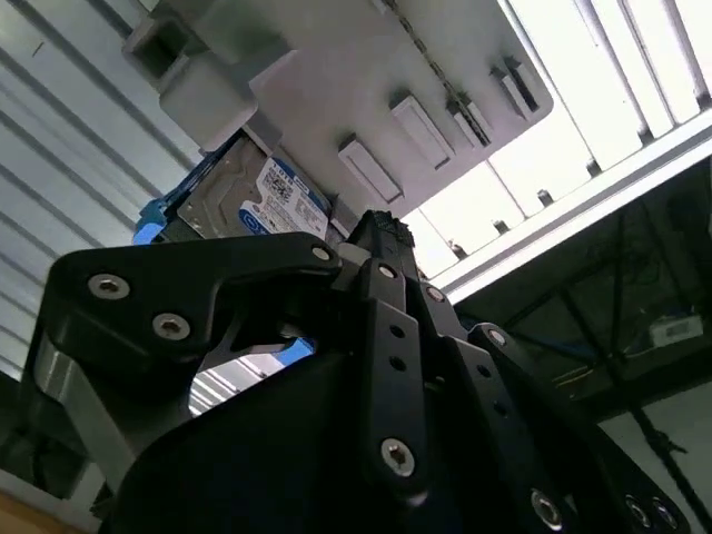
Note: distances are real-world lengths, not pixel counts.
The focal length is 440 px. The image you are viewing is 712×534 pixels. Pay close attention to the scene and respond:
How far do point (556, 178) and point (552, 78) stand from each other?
0.245ft

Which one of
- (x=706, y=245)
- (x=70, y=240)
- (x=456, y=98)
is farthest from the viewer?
(x=706, y=245)

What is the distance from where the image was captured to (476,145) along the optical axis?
0.963ft

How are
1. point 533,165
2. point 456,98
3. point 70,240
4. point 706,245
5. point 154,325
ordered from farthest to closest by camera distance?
point 706,245 → point 70,240 → point 533,165 → point 456,98 → point 154,325

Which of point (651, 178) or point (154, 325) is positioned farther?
point (651, 178)

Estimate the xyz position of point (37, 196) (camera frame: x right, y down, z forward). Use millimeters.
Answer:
(-256, -56, 353)

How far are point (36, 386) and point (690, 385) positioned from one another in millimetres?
1944

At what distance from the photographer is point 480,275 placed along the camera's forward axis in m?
0.385

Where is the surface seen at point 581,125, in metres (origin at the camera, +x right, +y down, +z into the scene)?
(0.163, -0.100, 0.314)

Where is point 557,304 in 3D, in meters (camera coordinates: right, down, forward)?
(0.633, 0.122, 1.365)

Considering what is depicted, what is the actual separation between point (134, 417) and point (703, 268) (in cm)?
165.6

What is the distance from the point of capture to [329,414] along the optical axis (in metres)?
0.075

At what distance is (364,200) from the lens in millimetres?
340

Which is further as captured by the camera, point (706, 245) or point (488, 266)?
point (706, 245)

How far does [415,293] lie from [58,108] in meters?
0.322

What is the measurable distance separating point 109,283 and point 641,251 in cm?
150.9

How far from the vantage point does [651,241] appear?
1.271m

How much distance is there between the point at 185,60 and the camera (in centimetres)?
25.5

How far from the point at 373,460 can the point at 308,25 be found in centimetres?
28.2

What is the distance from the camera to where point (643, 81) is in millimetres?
298

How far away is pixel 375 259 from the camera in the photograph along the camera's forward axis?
0.124m

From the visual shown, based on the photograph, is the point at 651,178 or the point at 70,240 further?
the point at 70,240

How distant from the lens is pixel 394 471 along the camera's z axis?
6.2cm
